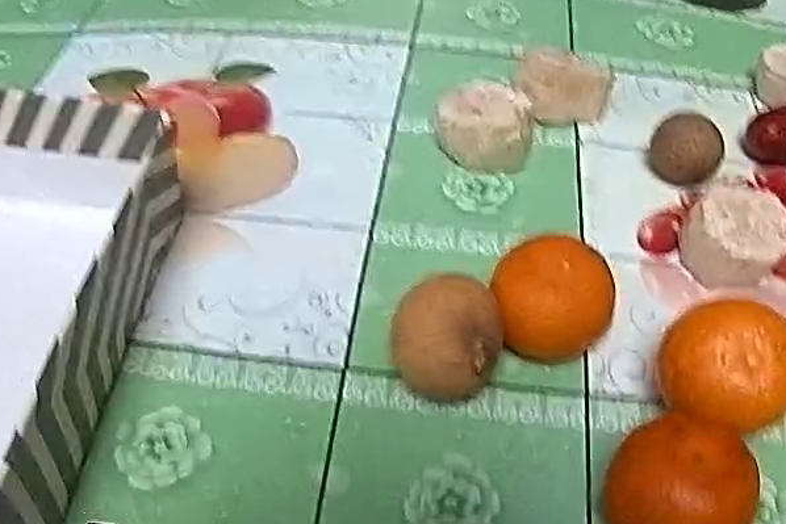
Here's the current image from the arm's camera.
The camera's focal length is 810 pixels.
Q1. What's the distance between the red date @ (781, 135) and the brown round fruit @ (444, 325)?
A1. about 140 millimetres

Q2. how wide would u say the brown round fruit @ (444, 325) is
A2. about 24 millimetres

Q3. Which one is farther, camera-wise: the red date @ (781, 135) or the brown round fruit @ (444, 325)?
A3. the red date

